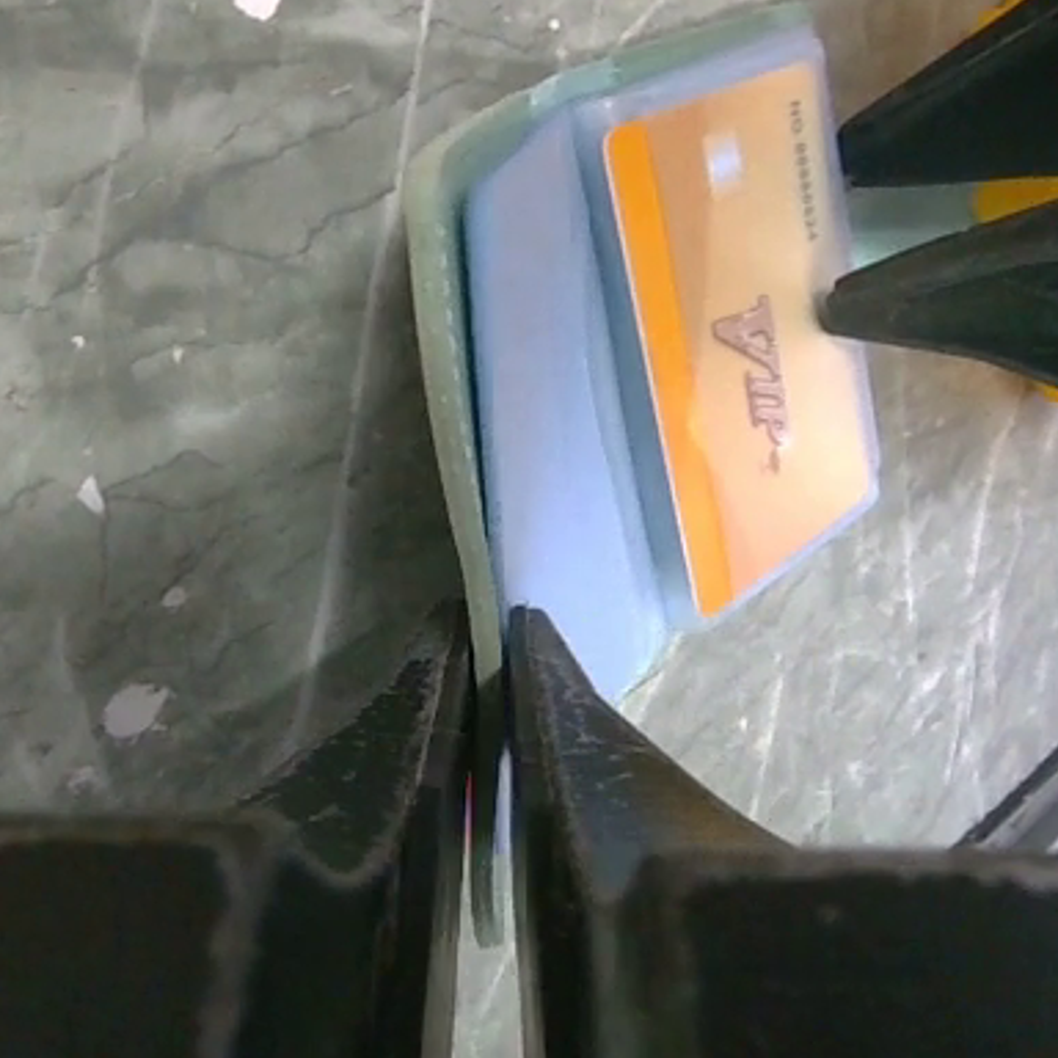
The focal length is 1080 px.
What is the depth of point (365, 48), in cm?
15.2
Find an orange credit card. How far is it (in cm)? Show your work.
Position in the image: (720, 180)
Edge pixels: (708, 96), (795, 556)
Size in pixels = sqrt((795 - 708)**2 + (556 - 96)**2) = 468 px
Real size ~ 8.5 cm
Distance = focal length * real size / size in pixels = 1080 * 8.5 / 468 = 19.6 cm
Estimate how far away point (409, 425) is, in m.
0.165
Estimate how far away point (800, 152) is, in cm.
19.3
